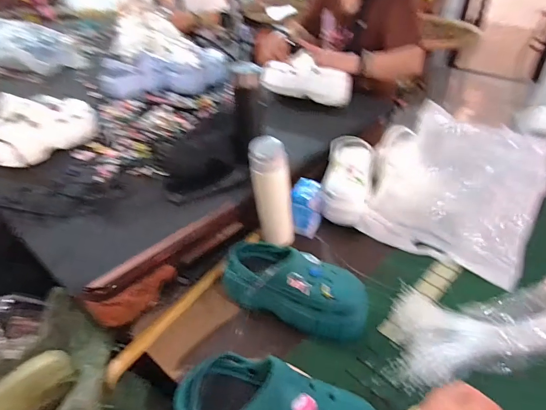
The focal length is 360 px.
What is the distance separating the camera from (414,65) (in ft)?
3.632

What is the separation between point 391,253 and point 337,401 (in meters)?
0.419

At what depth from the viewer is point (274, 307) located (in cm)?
56.9

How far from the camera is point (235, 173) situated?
0.777 m

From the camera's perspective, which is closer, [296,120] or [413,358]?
[413,358]

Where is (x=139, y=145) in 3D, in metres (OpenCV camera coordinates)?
(-0.316, -0.139, 0.899)

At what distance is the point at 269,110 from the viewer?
1194 mm

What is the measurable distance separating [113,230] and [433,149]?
73.5 cm

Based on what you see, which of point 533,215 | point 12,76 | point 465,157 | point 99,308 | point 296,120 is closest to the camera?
point 99,308

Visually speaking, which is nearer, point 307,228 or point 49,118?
point 307,228

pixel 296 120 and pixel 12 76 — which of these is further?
pixel 12 76

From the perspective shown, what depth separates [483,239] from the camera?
67.6 centimetres

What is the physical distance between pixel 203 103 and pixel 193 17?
1.019m

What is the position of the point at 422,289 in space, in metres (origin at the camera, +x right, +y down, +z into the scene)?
(0.282, 0.158, 0.654)

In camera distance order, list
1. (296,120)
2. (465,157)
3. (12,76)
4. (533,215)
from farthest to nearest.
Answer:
(12,76) → (296,120) → (465,157) → (533,215)

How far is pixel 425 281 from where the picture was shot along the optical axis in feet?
2.196

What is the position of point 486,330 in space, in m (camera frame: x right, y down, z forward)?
(0.334, 0.195, 0.532)

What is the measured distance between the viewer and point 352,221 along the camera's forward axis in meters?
0.786

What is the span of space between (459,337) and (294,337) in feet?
0.875

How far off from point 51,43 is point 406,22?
129.3 centimetres

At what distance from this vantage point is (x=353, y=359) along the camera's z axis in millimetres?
540

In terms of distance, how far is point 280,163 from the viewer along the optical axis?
2.243 feet

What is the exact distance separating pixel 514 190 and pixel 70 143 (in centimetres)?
100.3
